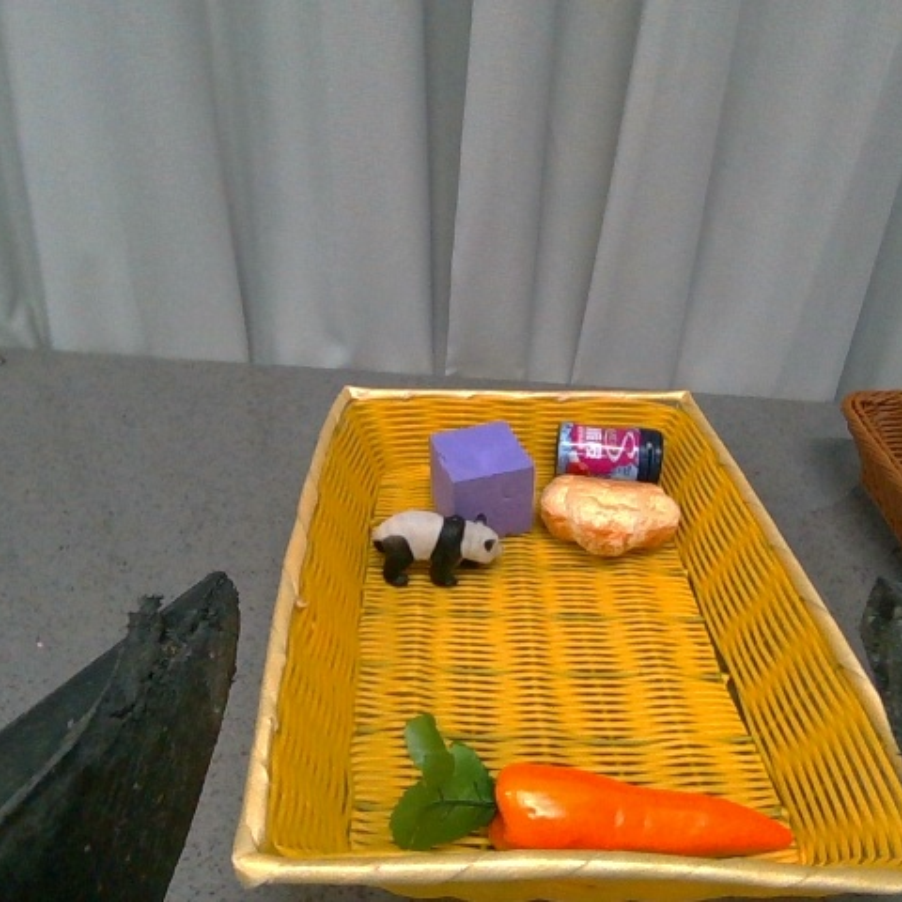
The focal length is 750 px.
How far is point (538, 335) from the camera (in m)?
0.727
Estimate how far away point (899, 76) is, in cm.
58.4
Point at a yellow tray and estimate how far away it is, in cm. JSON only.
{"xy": [690, 666], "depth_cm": 43.6}
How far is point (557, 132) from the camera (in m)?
0.624
